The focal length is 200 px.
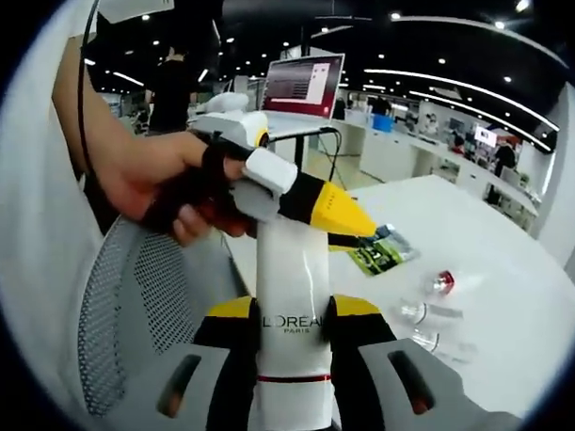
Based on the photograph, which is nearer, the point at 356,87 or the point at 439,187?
the point at 439,187

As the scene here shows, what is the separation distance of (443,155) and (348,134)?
6.537ft

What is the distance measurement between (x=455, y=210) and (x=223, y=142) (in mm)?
815

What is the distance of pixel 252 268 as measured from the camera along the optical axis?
0.317m

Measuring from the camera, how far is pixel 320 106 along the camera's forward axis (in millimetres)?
534

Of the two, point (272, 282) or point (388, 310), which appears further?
point (388, 310)

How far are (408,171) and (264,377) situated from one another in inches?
123.26

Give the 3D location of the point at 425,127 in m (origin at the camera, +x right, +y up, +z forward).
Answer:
(3.734, 2.375, 4.055)

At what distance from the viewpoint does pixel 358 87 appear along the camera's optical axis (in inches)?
192.52

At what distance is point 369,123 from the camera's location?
292.0cm

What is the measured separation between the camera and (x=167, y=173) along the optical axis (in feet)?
0.440

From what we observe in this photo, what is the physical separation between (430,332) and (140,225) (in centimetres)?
38.4

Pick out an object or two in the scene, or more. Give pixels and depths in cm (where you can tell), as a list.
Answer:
- white tube [292,318]: 9.7 cm
- white table [498,271]

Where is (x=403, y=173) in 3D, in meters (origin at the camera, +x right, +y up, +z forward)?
(1.705, 0.614, 2.545)

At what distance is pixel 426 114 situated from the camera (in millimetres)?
3992

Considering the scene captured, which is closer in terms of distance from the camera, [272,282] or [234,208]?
[272,282]

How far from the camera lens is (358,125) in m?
2.908

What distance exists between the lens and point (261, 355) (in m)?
0.088
